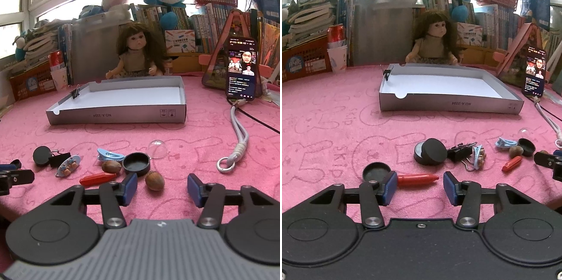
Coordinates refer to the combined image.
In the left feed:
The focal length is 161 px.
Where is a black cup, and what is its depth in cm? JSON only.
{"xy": [136, 164], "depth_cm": 19.8}
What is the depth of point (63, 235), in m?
0.04
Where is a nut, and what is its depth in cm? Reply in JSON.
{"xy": [155, 180], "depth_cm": 16.1}
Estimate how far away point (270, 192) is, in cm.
14.6
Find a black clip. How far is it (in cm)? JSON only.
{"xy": [75, 93], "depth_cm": 39.7}
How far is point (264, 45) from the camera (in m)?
0.48
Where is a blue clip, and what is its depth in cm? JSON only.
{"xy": [109, 155], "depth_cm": 20.1}
